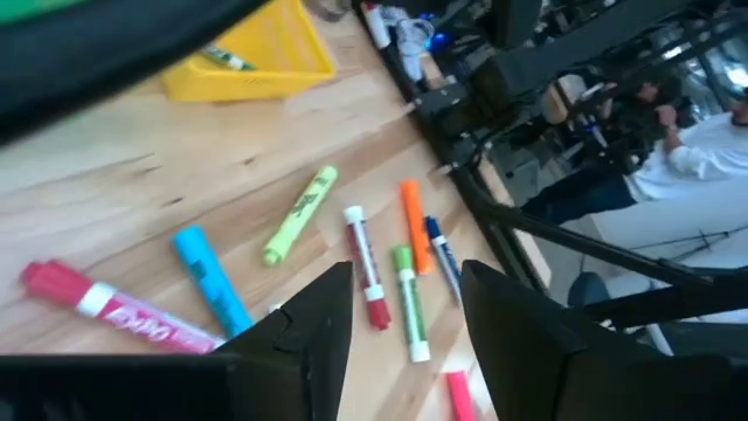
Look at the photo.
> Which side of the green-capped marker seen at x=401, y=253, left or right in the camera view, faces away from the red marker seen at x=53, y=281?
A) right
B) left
A
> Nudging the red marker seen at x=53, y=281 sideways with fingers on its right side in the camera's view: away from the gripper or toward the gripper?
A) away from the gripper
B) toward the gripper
A
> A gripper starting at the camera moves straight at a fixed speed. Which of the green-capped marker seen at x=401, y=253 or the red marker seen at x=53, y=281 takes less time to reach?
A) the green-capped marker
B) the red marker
B
